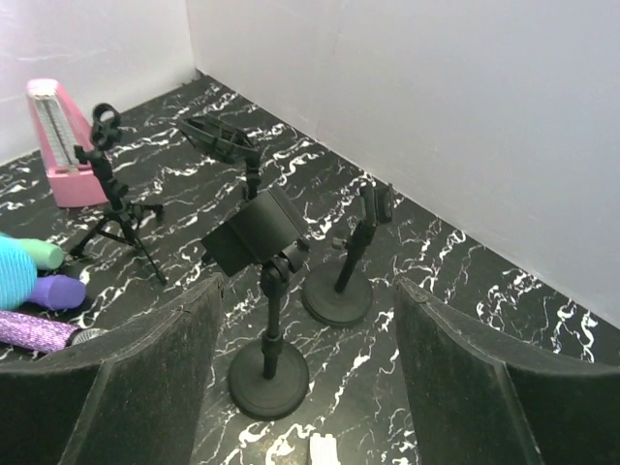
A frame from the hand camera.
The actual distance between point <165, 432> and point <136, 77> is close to 96 cm.
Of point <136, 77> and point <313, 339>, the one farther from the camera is point <136, 77>.
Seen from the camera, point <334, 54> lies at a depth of 71 cm.
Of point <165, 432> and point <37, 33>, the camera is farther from point <37, 33>.
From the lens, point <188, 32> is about 92 cm away.
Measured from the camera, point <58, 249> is 57 cm away.
